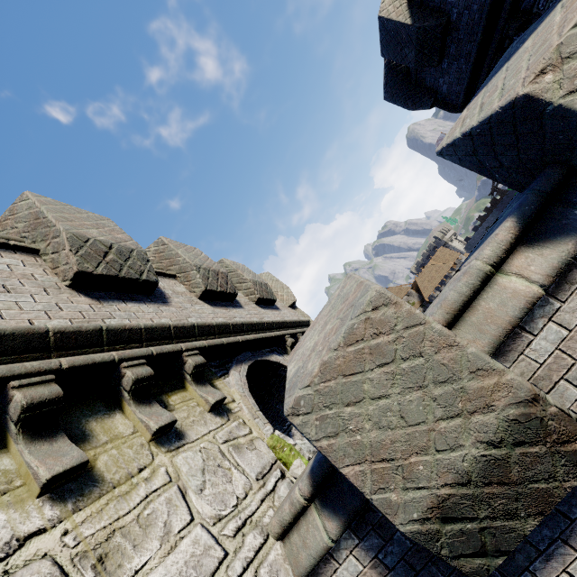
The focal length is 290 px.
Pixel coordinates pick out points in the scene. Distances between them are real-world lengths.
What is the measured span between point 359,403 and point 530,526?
1351 millimetres

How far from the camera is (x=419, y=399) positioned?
2.07 m

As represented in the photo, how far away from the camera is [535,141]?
2.29 m

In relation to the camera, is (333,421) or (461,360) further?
(333,421)

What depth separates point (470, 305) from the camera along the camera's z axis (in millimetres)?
2533

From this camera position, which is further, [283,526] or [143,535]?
[283,526]

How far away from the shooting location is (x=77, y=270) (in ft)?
12.0

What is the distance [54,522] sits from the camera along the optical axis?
6.65 feet

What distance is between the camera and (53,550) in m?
1.91

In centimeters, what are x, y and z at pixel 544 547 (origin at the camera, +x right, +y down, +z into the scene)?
(191, 193, 215)

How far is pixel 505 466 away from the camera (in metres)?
1.92

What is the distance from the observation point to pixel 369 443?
85.3 inches

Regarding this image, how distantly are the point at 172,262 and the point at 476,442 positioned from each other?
6054 millimetres

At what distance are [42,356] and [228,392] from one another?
2573mm

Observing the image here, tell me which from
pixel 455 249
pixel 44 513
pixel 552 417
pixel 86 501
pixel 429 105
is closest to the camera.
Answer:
pixel 552 417

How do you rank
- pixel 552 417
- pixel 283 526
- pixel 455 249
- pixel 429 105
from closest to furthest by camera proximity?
pixel 552 417 < pixel 283 526 < pixel 429 105 < pixel 455 249

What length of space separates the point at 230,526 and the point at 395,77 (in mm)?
13039

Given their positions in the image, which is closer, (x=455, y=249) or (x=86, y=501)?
(x=86, y=501)

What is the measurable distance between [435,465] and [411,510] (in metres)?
0.37

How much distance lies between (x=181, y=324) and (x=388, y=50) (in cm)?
996

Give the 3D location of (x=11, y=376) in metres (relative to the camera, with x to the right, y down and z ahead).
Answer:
(-2.24, 0.71, 2.33)

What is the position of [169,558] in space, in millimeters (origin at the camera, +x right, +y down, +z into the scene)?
(-929, 2100, 2244)

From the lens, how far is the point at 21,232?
162 inches
